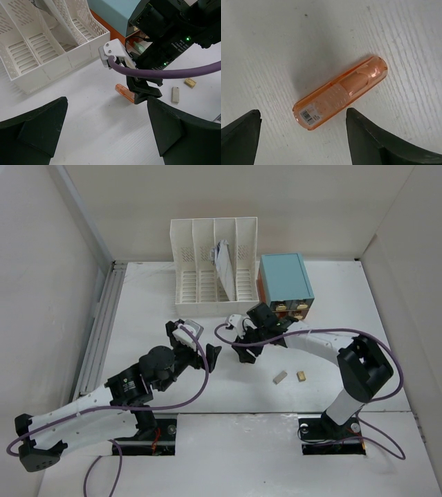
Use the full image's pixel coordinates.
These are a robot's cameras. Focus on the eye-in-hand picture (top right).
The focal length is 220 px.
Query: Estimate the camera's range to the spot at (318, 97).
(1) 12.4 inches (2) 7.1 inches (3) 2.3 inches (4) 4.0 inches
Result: 2
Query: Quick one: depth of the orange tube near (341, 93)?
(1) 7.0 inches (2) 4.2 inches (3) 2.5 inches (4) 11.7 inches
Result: 1
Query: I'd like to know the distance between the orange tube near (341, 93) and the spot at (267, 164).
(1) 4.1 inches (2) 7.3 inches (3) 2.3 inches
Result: 1
